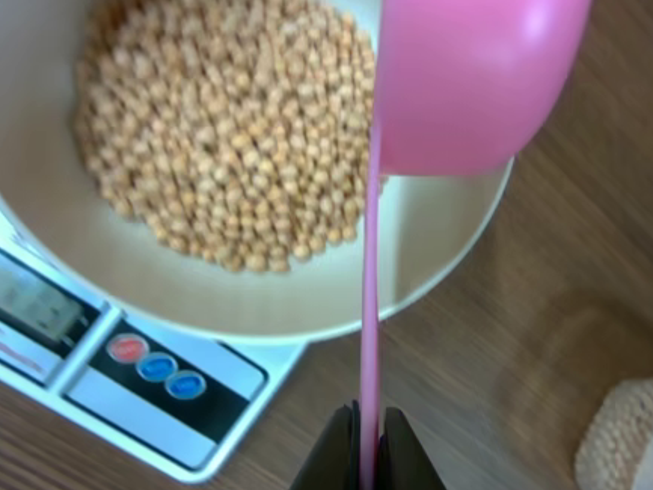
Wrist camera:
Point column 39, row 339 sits 206mm from the camera.
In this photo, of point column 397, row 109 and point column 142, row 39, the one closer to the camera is point column 397, row 109.
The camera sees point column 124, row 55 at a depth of 177mm.
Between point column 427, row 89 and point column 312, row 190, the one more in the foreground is point column 427, row 89.
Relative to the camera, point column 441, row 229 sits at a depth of 172mm.
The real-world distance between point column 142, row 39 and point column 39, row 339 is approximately 125mm.
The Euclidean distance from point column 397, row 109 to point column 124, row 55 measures 114mm.
